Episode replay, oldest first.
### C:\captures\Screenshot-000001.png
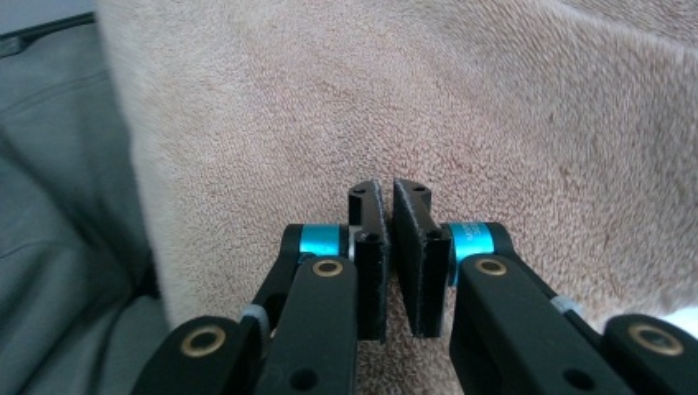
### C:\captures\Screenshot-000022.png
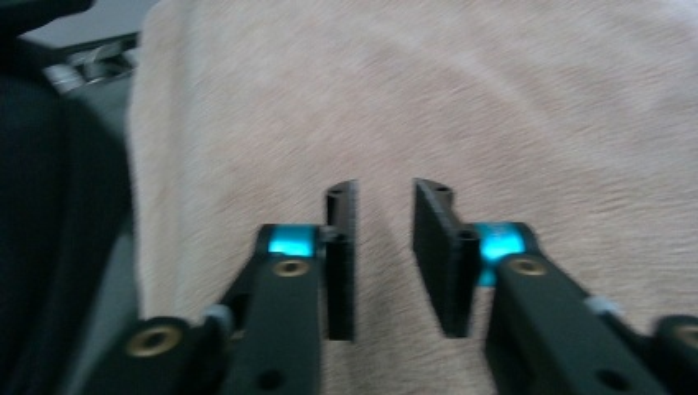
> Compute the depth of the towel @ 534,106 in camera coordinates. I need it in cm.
17.7 centimeters.
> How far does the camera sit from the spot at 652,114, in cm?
16.8 centimeters.
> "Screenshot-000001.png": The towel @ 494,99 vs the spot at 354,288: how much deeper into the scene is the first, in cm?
9.6 centimeters.
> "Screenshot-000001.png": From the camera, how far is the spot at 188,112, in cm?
16.5 centimeters.
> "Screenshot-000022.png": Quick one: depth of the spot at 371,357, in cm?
12.6 centimeters.
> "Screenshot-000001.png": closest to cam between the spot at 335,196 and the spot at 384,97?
The spot at 335,196.
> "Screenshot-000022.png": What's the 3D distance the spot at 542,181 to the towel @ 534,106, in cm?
4.5 centimeters.
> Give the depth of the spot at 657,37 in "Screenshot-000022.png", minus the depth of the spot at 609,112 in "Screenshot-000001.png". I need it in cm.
3.9 centimeters.
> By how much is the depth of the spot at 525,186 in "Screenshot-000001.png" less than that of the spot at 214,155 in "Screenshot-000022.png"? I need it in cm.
3.6 centimeters.
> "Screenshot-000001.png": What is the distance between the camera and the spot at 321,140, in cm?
15.7 centimeters.
